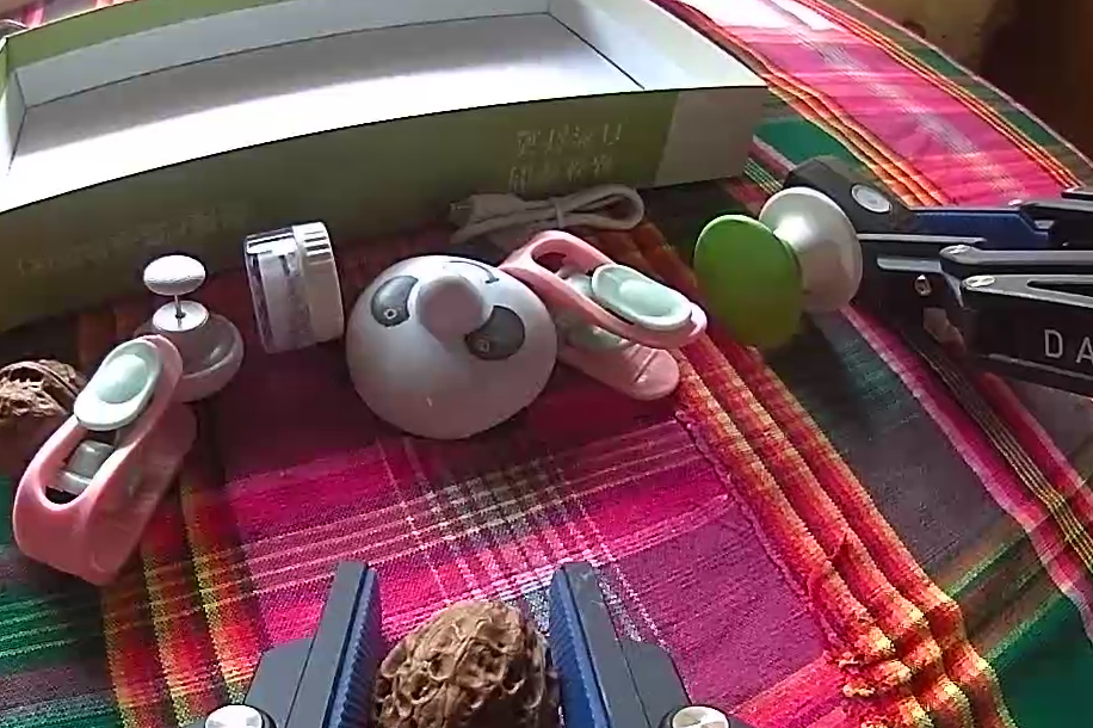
To reach the brown walnut, the small jar would have to move horizontally in the image, toward the right.
Pushing the brown walnut to the white round gadget moves it, in depth from the camera, farther
Judged by distance to the camera, the small jar versus the brown walnut is farther.
In image terms, the vertical direction the brown walnut must move to reach the small jar is up.
the on-screen vertical direction for getting the brown walnut to the white round gadget is up
